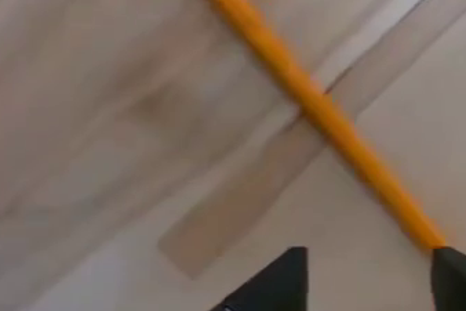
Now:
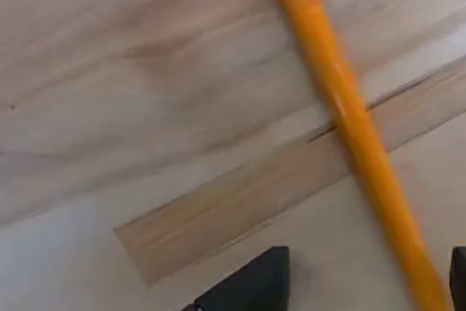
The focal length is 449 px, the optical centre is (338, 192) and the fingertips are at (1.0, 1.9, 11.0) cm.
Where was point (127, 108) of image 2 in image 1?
[139, 151]
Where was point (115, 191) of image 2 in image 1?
[147, 215]
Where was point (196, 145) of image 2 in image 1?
[200, 162]
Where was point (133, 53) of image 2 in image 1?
[131, 108]
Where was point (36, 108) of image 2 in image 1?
[71, 170]
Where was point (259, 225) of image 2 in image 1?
[267, 211]
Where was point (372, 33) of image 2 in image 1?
[312, 36]
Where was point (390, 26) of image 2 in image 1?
[325, 26]
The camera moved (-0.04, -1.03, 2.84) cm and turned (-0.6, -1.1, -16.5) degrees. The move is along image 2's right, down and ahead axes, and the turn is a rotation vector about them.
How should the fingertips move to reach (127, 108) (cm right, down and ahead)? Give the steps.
Match in image 1: (139, 151)
Lens distortion: small
Without the rotation = (139, 151) rotated by (0.6, 1.1, 16.5) degrees = (169, 93)
Disparity in x = 169 - 127 = 42 px
Pixels from centre = 169 - 338 = -169 px
Depth = (focal length · move right - pixels from centre · move ahead) / disparity = (449 · (-0.04) - (-169) · 2.84) / 42 = (-17.96 - (-479.96)) / 42 = 462 / 42 = 11.0 cm
Right of the camera = (x - centre x) · depth / focal length = (127 - 338) · 11.0 / 449 = -5.2 cm
Down from the camera = (y - centre y) · depth / focal length = (108 - 192) · 11.0 / 449 = -2.1 cm
Offset = (right, down, depth) - fingertips = (-5.2, -2.1, 11.0) - (1.0, 1.9, 11.0) = (-6.2, -4.0, 0.0) cm
Between the fingers? no
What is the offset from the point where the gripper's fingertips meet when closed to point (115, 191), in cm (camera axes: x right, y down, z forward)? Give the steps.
Match in image 1: (147, 215)
Lens distortion: small
Without the rotation = (147, 215) rotated by (0.6, 1.1, 16.5) degrees = (159, 157)
Disparity in x = 159 - 115 = 44 px
Pixels from centre = 159 - 338 = -179 px
Depth = (focal length · move right - pixels from centre · move ahead) / disparity = (449 · (-0.04) - (-179) · 2.84) / 44 = (-17.96 - (-508.36)) / 44 = 490.4 / 44 = 11.1 cm
Right of the camera = (x - centre x) · depth / focal length = (115 - 338) · 11.1 / 449 = -5.5 cm
Down from the camera = (y - centre y) · depth / focal length = (191 - 192) · 11.1 / 449 = 0.0 cm
Offset = (right, down, depth) - fingertips = (-5.5, 0.0, 11.1) - (1.0, 1.9, 11.0) = (-6.5, -1.9, 0.1) cm
Between the fingers? no
